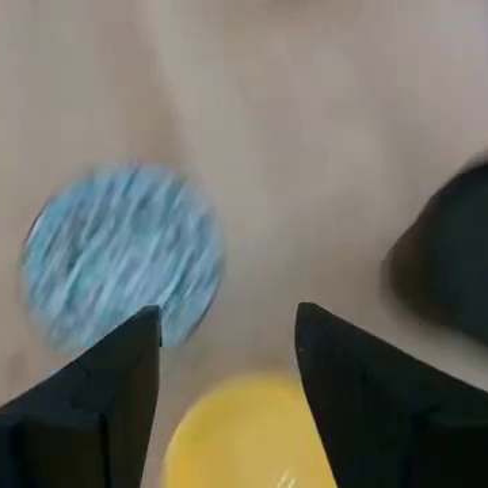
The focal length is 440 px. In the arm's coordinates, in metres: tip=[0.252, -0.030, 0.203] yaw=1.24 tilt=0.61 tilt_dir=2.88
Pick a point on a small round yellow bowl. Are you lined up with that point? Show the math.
Small round yellow bowl: pixel (244, 445)
Where the gripper would land if lowered vertically: (212, 344)
Error right in the image ≈ 0.019 m
Error up in the image ≈ -0.062 m
Image right, in the arm's axes = (cos(yaw), sin(yaw)) = (cos(1.24), sin(1.24)) = (0.325, 0.946)
Image up, in the arm's axes = (-sin(yaw), cos(yaw)) = (-0.946, 0.325)
Move = error right × image right + error up × image up = 0.019 × (0.325, 0.946) + (-0.062) × (-0.946, 0.325) = (0.065, -0.002) m
Goal = tip + move = (0.252, -0.030) + (0.065, -0.002) = (0.317, -0.032) m
Distance to move = √(0.065² + (-0.002)²) = 0.065 m
Lined up (within 0.02 m)? 0.065 ≥ 0.02, so no
